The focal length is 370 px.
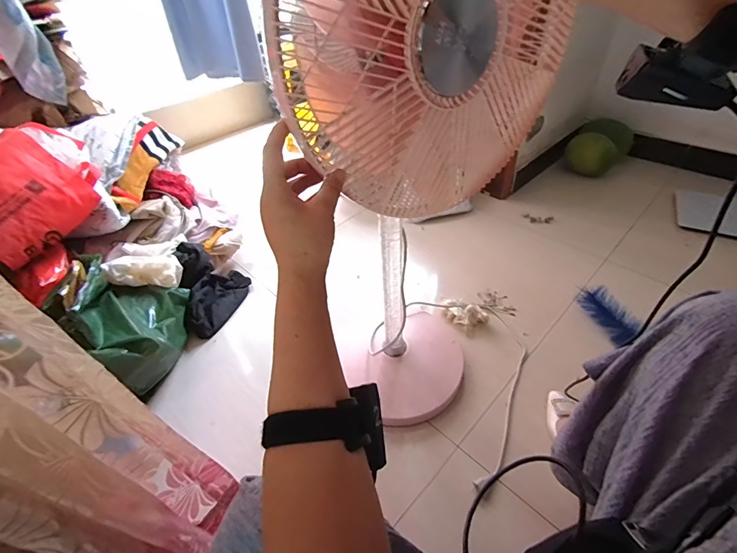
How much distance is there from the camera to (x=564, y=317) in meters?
1.057

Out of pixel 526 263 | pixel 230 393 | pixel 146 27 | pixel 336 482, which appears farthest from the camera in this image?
pixel 146 27

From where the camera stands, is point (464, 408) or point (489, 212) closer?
point (464, 408)

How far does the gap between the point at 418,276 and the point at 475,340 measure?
0.944ft

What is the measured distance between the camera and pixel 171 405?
873mm

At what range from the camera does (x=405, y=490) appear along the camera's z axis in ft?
2.428

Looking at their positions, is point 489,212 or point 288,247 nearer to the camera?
point 288,247

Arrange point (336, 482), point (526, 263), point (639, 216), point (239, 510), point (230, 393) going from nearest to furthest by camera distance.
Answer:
point (336, 482)
point (239, 510)
point (230, 393)
point (526, 263)
point (639, 216)

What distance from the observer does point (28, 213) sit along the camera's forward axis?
865 mm

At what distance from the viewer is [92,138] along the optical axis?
119.4 centimetres

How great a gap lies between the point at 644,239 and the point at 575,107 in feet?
2.042

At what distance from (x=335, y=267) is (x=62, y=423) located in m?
0.879

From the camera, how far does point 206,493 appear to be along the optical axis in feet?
1.984

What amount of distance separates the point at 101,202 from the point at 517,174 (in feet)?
5.050

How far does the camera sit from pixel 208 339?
107.0 centimetres

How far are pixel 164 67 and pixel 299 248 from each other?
6.215 feet

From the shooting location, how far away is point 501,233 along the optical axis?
1400 mm

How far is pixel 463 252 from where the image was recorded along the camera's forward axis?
129.3cm

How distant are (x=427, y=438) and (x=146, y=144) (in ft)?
4.141

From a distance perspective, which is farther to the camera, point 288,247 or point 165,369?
point 165,369

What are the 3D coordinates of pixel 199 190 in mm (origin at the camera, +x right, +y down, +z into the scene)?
(-599, -305, 1321)

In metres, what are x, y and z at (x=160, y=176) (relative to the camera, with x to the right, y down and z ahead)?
(-0.696, -0.334, 1.244)

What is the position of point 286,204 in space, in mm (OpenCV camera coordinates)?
(-70, -61, 317)
